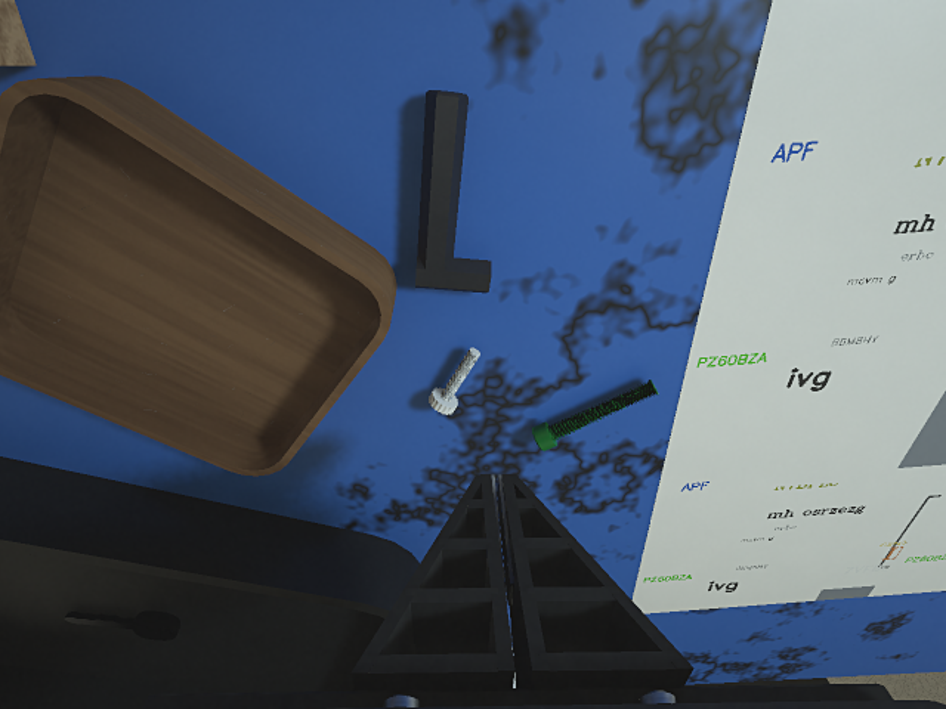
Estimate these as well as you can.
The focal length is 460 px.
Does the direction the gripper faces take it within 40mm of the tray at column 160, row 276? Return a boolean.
false
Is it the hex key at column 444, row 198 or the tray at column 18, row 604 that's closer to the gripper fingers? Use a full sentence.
If you compare the hex key at column 444, row 198 and the tray at column 18, row 604, the one nearest the gripper jaws is the hex key.
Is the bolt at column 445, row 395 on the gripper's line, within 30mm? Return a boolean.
true
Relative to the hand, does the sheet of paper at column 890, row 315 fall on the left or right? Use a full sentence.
In the photo, the sheet of paper is found to the right of the gripper.
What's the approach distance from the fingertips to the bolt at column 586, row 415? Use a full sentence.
The axial distance from the jaws to the bolt at column 586, row 415 is 44mm.
